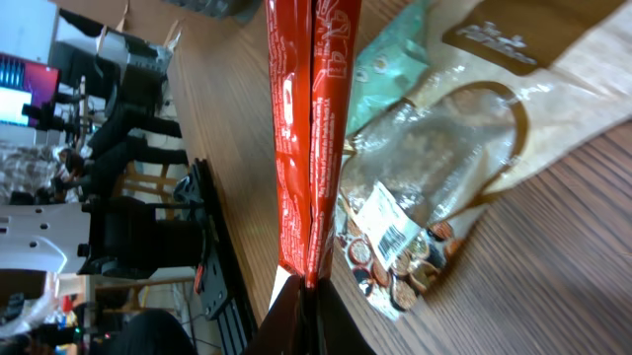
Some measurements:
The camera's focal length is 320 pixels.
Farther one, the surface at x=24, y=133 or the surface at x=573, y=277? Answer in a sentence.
The surface at x=24, y=133 is farther.
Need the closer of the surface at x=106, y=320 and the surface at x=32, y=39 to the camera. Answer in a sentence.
The closer one is the surface at x=106, y=320.
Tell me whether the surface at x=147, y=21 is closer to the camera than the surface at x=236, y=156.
No.
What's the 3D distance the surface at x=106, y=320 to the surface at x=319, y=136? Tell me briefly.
~144.7 cm
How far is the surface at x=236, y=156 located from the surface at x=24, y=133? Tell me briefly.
Close to 232.7 cm.
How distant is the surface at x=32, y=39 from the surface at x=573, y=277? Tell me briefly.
roughly 409.2 cm
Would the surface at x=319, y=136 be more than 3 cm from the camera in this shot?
Yes.
